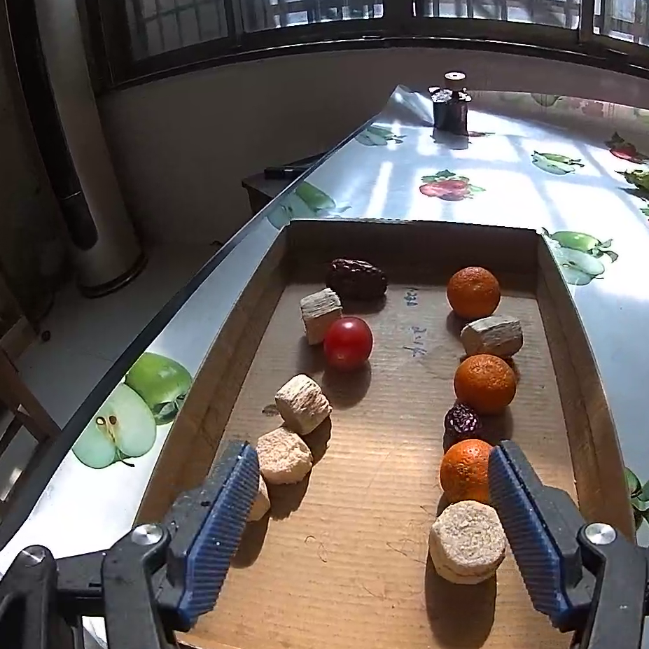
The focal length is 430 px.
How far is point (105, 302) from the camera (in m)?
1.659
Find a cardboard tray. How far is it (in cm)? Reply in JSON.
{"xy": [335, 596], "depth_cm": 16.0}
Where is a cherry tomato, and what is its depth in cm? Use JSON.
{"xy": [346, 344], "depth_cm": 24.2}
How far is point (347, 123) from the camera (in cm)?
133.2
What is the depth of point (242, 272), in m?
0.318
